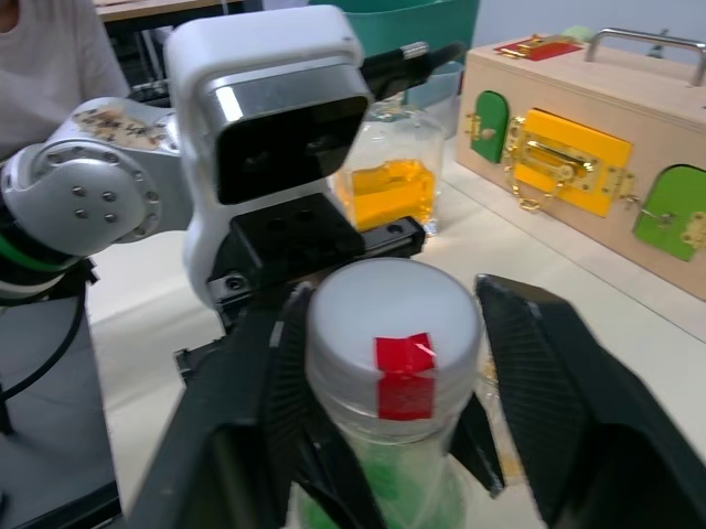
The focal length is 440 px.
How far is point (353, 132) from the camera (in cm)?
12.1
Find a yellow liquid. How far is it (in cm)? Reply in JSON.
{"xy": [391, 192], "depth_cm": 38.0}
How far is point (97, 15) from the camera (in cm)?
96.5
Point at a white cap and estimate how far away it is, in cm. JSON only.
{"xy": [376, 298], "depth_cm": 9.7}
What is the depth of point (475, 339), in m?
0.09
